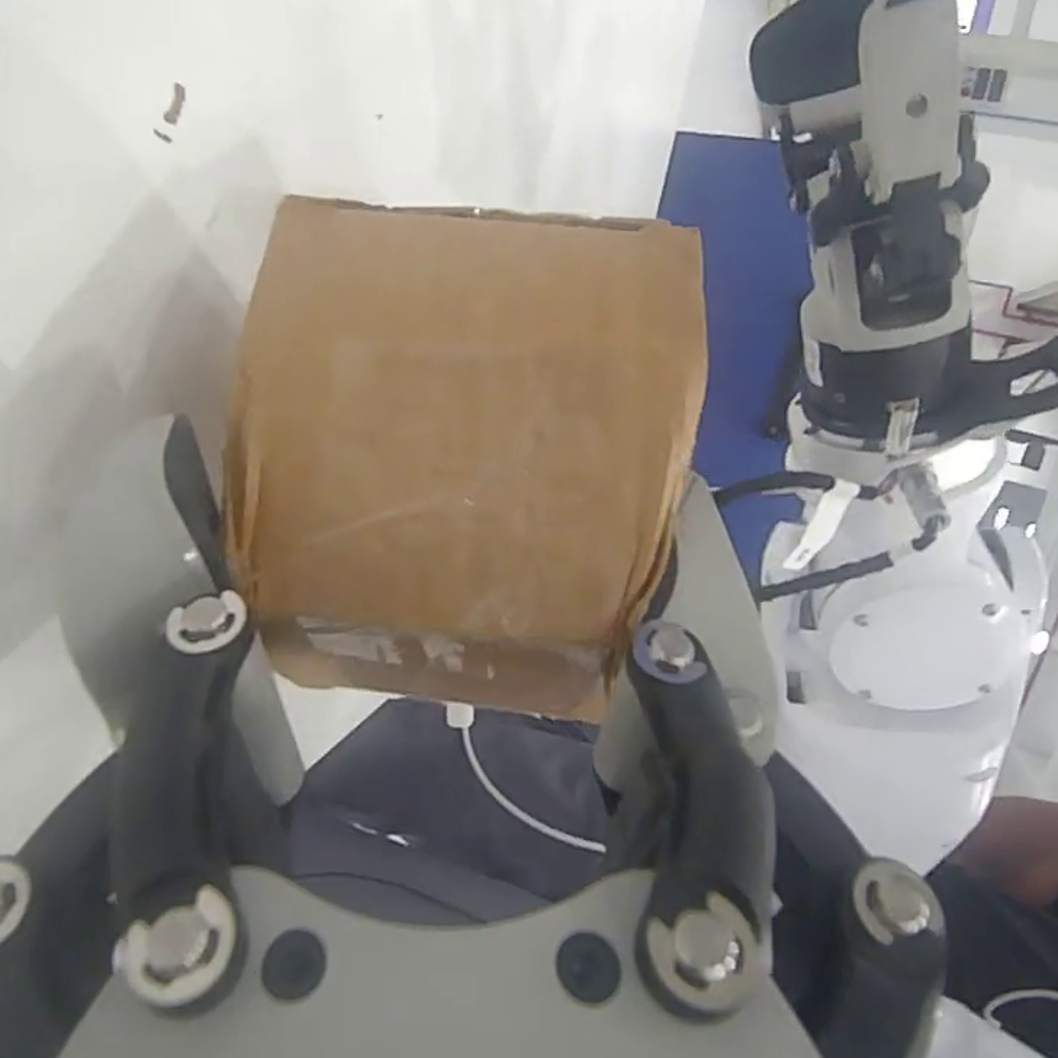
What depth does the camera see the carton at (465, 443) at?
11.0 centimeters
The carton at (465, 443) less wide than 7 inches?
Yes
